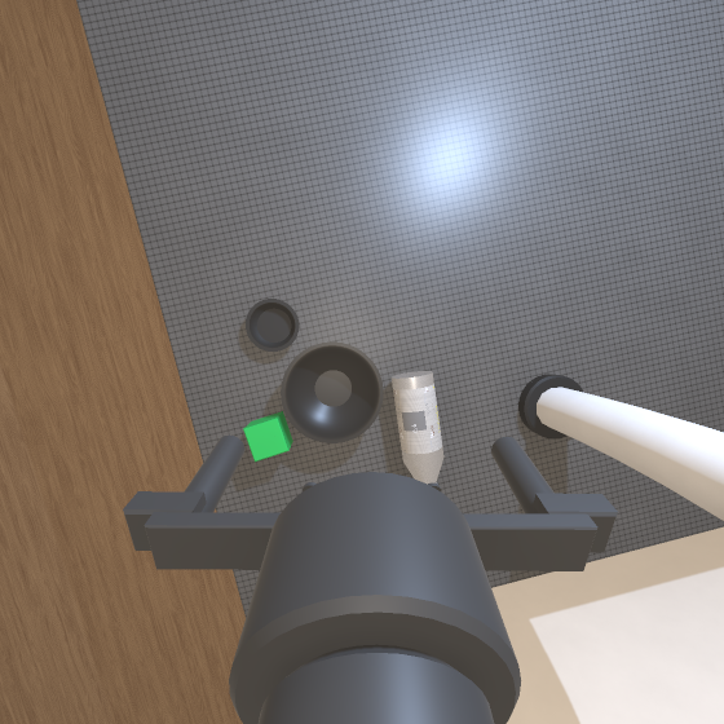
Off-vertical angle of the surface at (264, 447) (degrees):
90°
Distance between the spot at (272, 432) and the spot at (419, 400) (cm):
19.0 cm
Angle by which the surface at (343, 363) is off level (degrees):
31°
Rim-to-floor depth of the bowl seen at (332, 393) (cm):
4.1 cm
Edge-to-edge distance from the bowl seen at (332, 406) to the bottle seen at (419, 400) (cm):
1.6 cm
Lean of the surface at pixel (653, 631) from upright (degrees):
0°
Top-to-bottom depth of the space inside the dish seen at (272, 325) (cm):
1.3 cm
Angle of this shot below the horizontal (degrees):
85°
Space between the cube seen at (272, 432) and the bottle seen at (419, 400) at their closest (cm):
14.5 cm
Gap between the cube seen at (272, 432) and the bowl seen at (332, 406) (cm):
1.2 cm
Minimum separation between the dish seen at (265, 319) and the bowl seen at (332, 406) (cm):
2.3 cm
